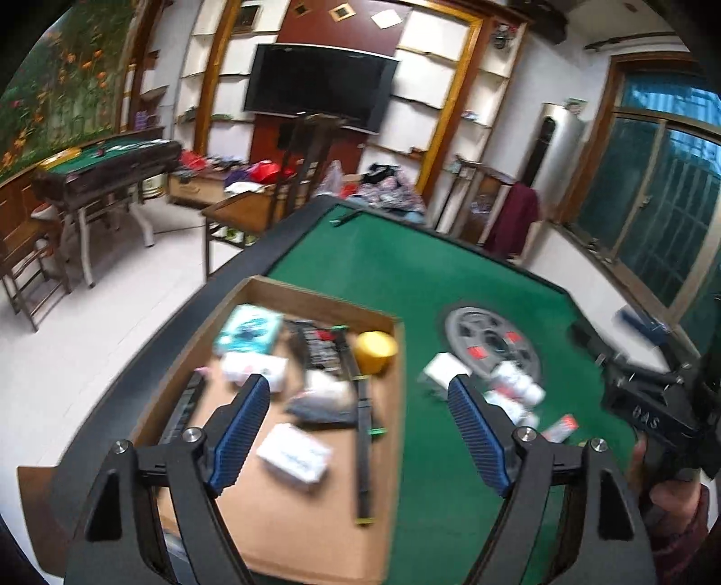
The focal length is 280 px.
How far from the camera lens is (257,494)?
6.88 inches

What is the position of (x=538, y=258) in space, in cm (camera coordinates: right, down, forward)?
(147.7, -37.1, 191.9)

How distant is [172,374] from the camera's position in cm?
20.2

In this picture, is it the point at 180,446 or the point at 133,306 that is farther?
the point at 133,306

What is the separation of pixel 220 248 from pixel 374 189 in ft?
3.821

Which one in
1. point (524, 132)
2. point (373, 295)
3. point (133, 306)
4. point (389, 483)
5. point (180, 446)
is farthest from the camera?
point (524, 132)

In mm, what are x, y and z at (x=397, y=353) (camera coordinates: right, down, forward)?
(43, 56, 305)

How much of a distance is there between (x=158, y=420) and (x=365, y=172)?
7.719 feet

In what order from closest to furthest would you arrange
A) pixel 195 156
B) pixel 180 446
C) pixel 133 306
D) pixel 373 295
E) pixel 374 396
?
pixel 180 446 < pixel 374 396 < pixel 373 295 < pixel 133 306 < pixel 195 156

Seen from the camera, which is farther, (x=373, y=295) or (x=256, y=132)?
(x=256, y=132)

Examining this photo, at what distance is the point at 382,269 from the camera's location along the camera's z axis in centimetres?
52.0

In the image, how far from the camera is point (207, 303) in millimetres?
325

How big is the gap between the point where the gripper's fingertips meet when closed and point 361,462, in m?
0.131

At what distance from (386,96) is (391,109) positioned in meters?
0.164

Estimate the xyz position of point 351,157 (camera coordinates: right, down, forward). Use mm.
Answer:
(-64, -1232, 2104)

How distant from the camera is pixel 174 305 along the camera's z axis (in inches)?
48.23

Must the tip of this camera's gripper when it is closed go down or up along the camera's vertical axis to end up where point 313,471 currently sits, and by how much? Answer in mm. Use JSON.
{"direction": "down", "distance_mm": 91}

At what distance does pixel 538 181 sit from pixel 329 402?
6.882 feet

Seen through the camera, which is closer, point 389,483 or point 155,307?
point 389,483

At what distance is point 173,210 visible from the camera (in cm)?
198.7

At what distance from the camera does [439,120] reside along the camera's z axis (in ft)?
5.824

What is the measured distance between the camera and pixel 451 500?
0.209 meters

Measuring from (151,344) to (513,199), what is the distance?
4.832 ft

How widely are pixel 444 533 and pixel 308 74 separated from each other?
2525mm

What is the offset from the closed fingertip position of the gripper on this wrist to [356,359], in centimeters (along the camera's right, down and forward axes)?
(-0.3, 2.9, 18.2)

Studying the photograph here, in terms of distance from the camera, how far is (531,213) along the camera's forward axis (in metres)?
1.149

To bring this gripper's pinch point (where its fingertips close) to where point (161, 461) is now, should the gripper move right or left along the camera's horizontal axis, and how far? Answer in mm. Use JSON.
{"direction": "left", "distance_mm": 58}
